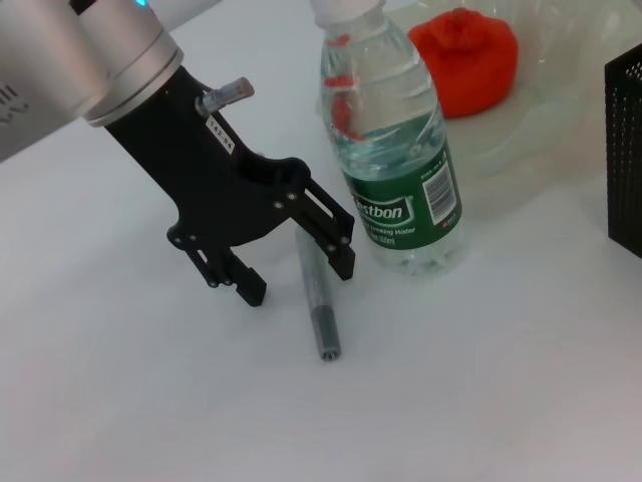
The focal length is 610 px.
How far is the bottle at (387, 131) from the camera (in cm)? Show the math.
True span ~ 5.4 cm
Opposite edges: (333, 147), (441, 116)
Span in pixels = sqrt((441 - 333)**2 + (147 - 116)**2) = 112 px
Distance = focal length * true span / span in pixels = 610 * 5.4 / 112 = 29.4 cm
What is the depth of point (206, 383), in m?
0.348
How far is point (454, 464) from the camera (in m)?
0.271
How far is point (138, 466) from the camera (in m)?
0.326
